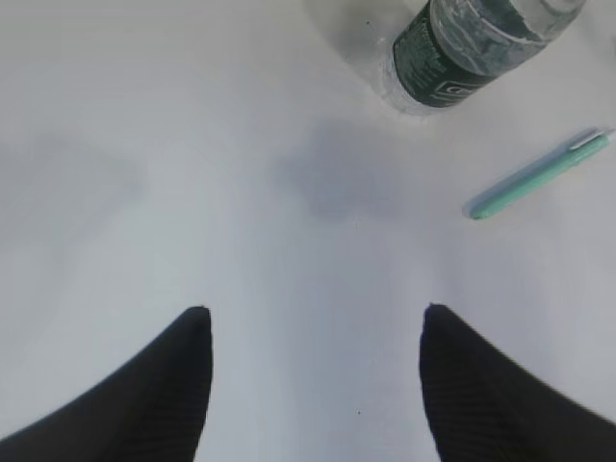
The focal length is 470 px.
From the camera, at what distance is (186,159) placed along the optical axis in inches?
11.69

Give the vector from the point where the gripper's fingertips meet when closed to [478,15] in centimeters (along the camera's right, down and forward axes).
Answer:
(7.7, -12.4, 10.1)

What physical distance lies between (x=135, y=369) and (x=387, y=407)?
0.254 meters

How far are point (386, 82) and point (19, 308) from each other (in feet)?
0.860

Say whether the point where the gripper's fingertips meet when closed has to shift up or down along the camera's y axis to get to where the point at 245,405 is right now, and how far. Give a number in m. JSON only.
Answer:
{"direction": "down", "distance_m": 0.085}

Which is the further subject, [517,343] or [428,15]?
[517,343]

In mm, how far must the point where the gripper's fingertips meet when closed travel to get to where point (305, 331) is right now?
186

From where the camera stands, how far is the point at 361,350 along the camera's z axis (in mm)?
307

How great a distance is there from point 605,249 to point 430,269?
138 millimetres

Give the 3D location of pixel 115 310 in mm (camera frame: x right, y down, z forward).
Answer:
(-114, 56, 281)

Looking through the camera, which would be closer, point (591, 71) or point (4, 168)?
point (4, 168)

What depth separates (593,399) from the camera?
33.6 centimetres

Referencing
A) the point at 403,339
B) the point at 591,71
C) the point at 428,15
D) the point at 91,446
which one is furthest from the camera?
the point at 591,71

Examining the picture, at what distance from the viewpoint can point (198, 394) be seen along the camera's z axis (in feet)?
0.349

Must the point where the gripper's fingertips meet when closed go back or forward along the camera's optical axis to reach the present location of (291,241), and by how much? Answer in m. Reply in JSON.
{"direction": "forward", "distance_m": 0.184}

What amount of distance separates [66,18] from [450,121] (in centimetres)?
25.7

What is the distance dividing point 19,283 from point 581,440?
29.0cm

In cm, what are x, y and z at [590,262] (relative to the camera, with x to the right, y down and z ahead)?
(20.4, 3.4, 34.5)

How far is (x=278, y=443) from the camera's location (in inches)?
11.51

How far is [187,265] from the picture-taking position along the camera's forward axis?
0.291m

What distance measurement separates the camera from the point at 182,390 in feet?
0.312

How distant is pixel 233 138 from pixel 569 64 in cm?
25.7

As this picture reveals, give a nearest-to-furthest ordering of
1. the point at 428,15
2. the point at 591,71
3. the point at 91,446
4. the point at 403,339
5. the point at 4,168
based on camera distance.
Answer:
the point at 91,446
the point at 428,15
the point at 4,168
the point at 403,339
the point at 591,71

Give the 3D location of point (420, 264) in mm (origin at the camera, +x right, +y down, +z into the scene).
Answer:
(75, 33, 320)

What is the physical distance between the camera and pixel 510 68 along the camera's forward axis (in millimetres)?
247

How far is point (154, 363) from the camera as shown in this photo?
0.292 feet

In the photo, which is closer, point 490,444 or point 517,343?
point 490,444
